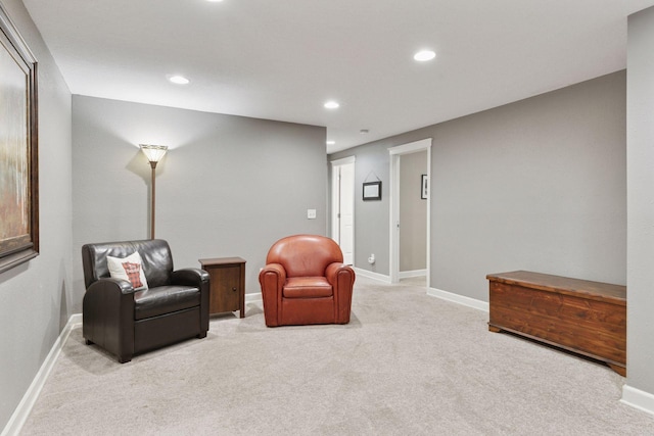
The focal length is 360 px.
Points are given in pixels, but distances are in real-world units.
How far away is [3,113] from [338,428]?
7.52 feet

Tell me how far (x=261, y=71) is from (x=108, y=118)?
1.93 metres

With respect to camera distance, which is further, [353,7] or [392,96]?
[392,96]

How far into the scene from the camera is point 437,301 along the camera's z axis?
15.3 feet

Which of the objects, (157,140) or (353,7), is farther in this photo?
(157,140)

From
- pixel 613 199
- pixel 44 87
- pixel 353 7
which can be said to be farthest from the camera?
pixel 613 199

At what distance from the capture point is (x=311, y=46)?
264cm

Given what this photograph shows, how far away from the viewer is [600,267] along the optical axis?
3.20 meters

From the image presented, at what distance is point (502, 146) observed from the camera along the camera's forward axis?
4.09 meters

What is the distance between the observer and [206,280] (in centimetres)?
331

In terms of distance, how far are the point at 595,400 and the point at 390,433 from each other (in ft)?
4.51

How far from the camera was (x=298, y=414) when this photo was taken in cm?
208

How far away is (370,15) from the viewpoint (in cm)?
223

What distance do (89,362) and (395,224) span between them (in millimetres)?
4336

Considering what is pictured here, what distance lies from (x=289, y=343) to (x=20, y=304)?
191 centimetres

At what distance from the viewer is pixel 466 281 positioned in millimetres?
4512

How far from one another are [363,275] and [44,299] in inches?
187

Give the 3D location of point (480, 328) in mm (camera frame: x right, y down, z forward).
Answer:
(1527, 1096, 3617)

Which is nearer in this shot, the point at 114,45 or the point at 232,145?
the point at 114,45

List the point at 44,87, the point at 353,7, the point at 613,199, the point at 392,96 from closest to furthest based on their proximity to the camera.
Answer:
the point at 353,7
the point at 44,87
the point at 613,199
the point at 392,96

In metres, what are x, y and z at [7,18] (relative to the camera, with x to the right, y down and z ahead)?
(-1.52, -0.95, 1.74)

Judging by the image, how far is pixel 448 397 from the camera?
2.26m

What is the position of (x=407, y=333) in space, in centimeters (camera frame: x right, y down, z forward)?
(76, 109, 346)
